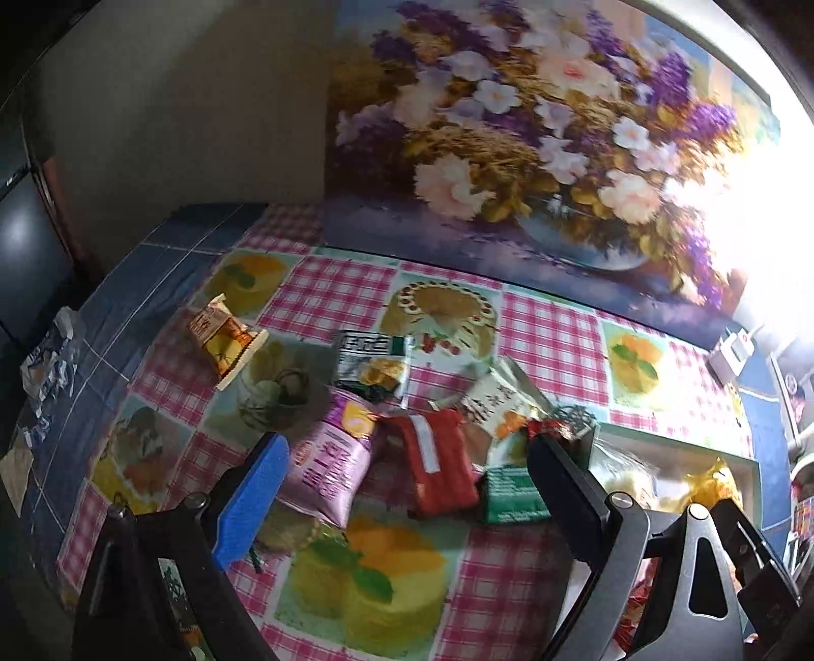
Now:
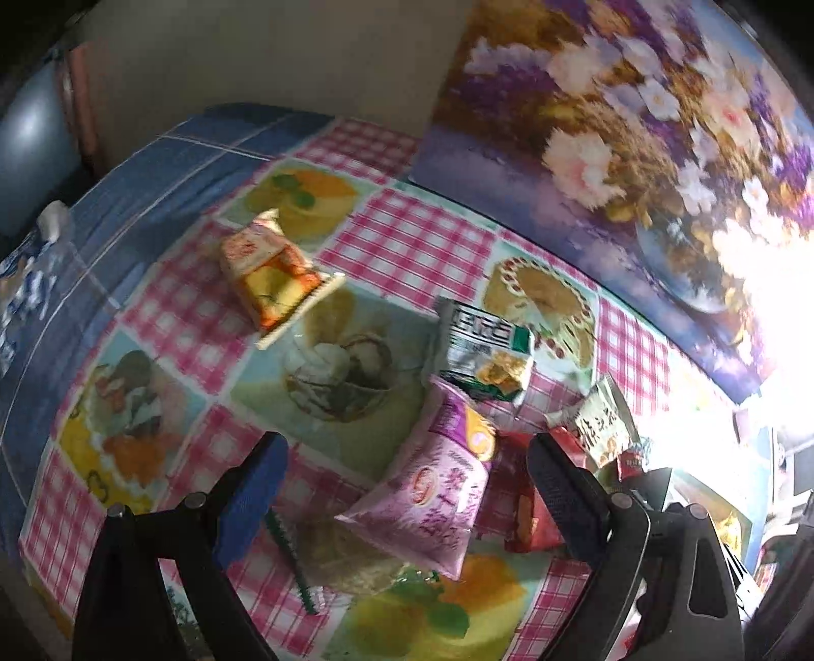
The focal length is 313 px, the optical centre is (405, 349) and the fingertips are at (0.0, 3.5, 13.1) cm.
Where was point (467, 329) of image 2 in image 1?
[353, 348]
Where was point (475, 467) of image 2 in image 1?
[349, 441]
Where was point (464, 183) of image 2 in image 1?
[363, 235]
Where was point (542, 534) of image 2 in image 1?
[435, 500]
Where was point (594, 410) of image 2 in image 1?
[486, 389]
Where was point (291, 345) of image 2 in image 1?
[241, 385]
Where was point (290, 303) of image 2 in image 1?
[234, 356]
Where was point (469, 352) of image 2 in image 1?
[353, 364]
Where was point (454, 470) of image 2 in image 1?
[328, 443]
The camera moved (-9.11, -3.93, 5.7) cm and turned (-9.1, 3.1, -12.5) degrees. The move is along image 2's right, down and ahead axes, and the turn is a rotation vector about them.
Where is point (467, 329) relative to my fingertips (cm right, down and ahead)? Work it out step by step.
Same point in image 1: (353, 348)
Lens distortion: small
Without the rotation = (353, 348) rotated by (9.1, -3.1, 12.5) degrees = (342, 284)
Shift in x = 342 − 467 = -125 px
Pixels from centre = 342 − 405 = -63 px
Depth = (focal length × move right − pixels from centre × move ahead) / shift = (313 × (-9.11) − (-63) × 5.7) / (-125) = (-2851.43 − (-359.1)) / (-125) = -2492.33 / (-125) = 19.9 cm
Right of the camera = (x − centre x) × depth / focal length = (467 − 405) × 19.9 / 313 = 3.9 cm
Down from the camera = (y − centre y) × depth / focal length = (329 − 349) × 19.9 / 313 = -1.3 cm
From the fingertips = (right, down, depth) − fingertips = (3.9, -1.3, 19.9) − (0.0, 3.5, 13.1) = (3.9, -4.8, 6.8) cm
Is that point where the fingertips would close? no
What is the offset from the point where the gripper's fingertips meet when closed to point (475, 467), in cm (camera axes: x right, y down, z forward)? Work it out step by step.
Same point in image 1: (349, 441)
Lens distortion: small
Without the rotation = (349, 441) rotated by (9.1, -3.1, 12.5) degrees = (320, 374)
Shift in x = 320 − 475 = -155 px
Pixels from centre = 320 − 405 = -85 px
Depth = (focal length × move right − pixels from centre × move ahead) / shift = (313 × (-9.11) − (-85) × 5.7) / (-155) = (-2851.43 − (-484.5)) / (-155) = -2366.93 / (-155) = 15.3 cm
Right of the camera ≈ 3.7 cm
Down from the camera ≈ 6.2 cm
From the fingertips = (right, down, depth) − fingertips = (3.7, 6.2, 15.3) − (0.0, 3.5, 13.1) = (3.7, 2.7, 2.2) cm
Is that point where the fingertips would close? no
